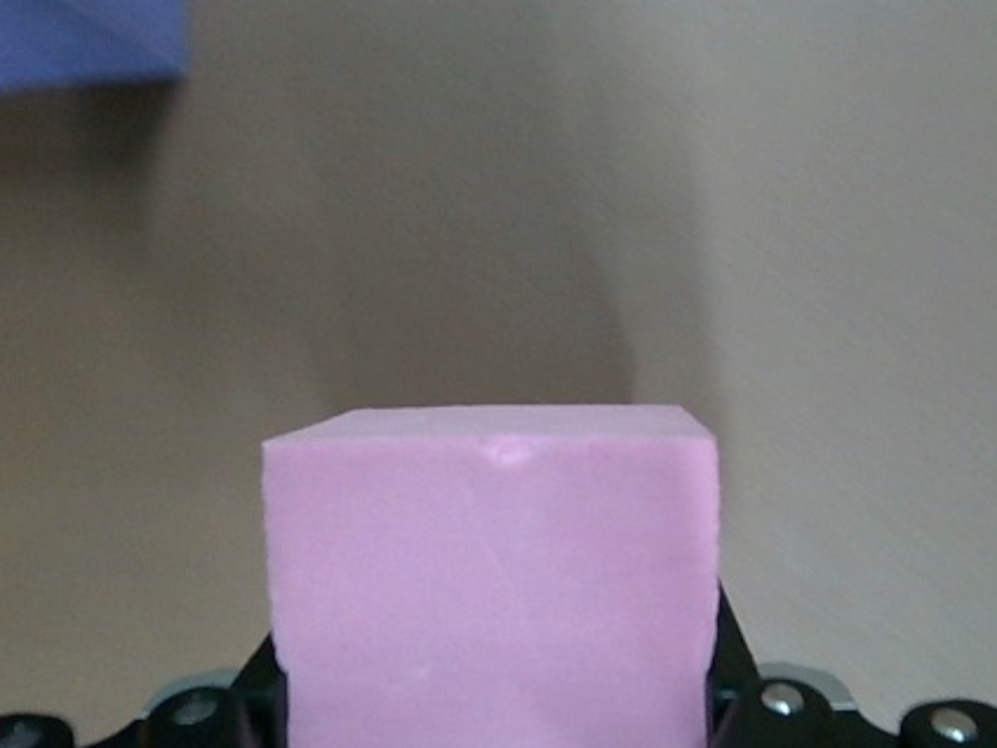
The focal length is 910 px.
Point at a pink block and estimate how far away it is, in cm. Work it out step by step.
Pixel: (492, 575)
Edge pixels: (273, 623), (713, 623)
Span in pixels = 713 - 273 = 440 px
Real span ≈ 5.6 cm
Distance from the camera = focal length * real span / span in pixels = 910 * 5.6 / 440 = 11.6 cm
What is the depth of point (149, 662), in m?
0.214
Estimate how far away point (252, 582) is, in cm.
21.3
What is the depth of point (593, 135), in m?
0.214
